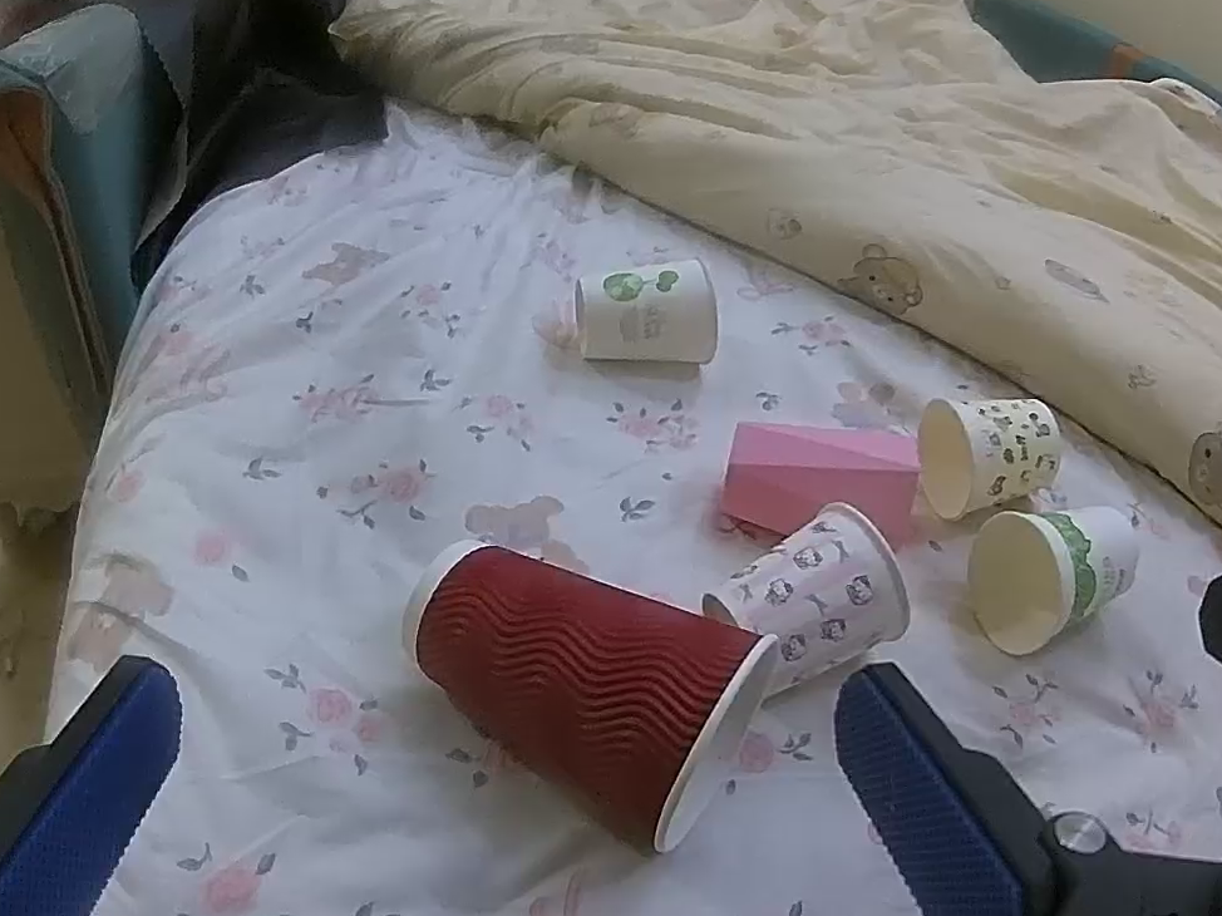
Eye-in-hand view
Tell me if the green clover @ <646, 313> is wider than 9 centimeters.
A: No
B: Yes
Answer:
A
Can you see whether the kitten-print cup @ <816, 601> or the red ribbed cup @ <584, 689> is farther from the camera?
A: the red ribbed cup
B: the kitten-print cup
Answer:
B
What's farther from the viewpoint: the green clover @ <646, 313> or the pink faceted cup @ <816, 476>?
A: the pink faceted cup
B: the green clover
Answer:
B
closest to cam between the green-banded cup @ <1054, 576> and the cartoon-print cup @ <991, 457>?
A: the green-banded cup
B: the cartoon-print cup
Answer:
A
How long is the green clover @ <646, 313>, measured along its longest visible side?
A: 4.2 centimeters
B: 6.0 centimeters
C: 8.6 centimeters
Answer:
C
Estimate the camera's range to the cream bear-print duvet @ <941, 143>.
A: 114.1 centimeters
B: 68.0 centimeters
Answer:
B
